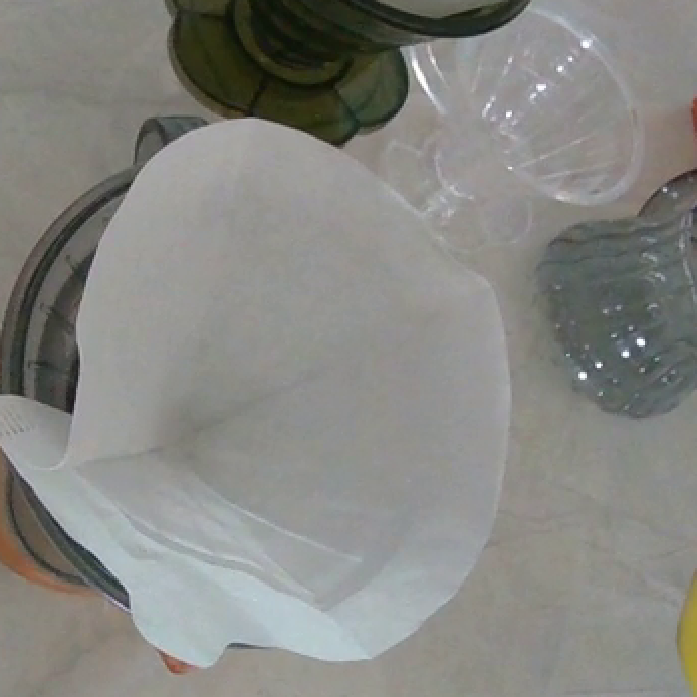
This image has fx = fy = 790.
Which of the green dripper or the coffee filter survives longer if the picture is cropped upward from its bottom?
The green dripper
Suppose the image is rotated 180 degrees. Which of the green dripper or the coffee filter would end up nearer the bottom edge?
The green dripper
